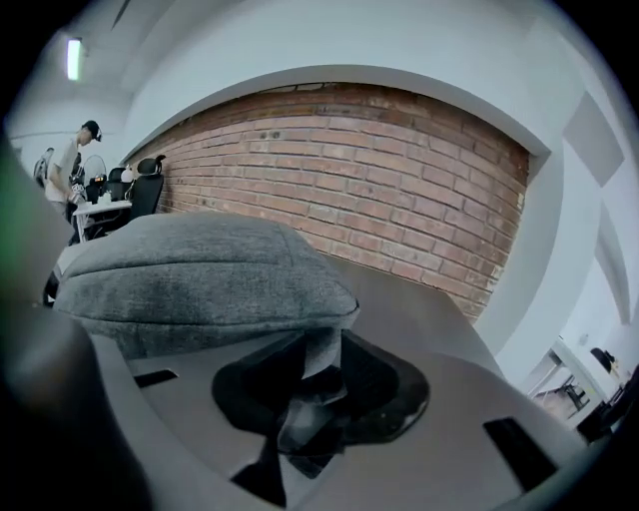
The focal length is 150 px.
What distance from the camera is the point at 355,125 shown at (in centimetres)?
43.0

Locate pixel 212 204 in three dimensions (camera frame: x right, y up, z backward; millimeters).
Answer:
(-606, 297, -718)

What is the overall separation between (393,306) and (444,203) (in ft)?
1.289

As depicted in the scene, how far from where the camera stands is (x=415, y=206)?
44.5cm

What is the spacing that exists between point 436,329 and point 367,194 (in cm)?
45.5

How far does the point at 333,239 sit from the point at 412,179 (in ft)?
1.149

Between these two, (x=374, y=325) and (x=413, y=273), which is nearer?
(x=374, y=325)

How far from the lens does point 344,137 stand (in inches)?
17.89

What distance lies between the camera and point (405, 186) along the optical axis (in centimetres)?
44.0

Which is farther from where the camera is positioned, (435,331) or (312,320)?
(435,331)

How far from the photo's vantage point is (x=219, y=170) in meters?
0.651

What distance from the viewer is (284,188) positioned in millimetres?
572

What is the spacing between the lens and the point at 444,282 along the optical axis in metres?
0.468

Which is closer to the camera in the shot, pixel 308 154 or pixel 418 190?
pixel 418 190

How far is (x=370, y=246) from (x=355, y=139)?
0.389 metres

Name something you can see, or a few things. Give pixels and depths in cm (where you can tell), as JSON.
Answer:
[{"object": "backpack", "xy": [200, 274]}, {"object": "brick wall", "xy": [399, 189], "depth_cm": 44.9}, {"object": "person", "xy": [72, 160]}]

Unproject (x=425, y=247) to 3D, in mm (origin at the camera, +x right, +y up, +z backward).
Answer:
(371, 35, -466)

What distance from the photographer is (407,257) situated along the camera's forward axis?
49.5 cm
